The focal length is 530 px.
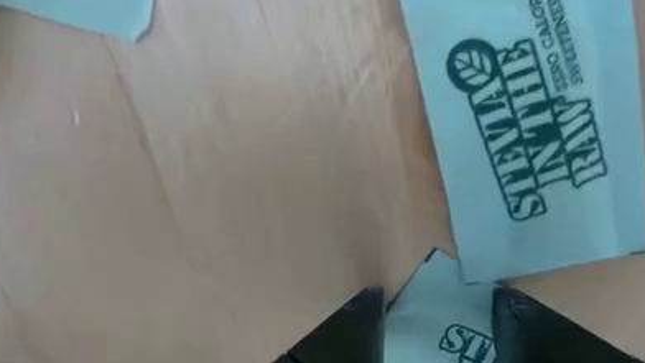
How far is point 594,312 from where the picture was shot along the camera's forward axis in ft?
0.320

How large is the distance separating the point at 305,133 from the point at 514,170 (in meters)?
0.038

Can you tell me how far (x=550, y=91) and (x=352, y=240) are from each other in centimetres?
4.4

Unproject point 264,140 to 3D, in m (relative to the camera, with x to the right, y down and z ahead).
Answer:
(-0.010, -0.007, 0.099)

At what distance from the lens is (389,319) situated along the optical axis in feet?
0.350

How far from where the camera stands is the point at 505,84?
8.7 cm

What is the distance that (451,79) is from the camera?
89 millimetres

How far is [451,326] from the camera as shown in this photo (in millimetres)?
104

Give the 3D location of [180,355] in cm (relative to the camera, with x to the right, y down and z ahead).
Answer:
(-3.1, 3.9, 11.9)

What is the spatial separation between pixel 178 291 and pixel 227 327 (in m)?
0.013

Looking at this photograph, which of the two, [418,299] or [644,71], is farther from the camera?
[418,299]

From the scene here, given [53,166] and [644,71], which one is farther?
[53,166]

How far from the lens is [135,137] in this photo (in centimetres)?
10.3

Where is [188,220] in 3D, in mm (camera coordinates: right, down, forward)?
(-26, 8, 107)

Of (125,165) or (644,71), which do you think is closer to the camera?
(644,71)

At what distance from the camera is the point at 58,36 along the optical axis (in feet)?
0.326

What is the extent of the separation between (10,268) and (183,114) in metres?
0.055

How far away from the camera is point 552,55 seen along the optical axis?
8.4 cm

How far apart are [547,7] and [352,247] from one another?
0.054 metres

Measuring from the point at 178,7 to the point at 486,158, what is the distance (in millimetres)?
58

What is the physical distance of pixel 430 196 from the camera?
0.096 m
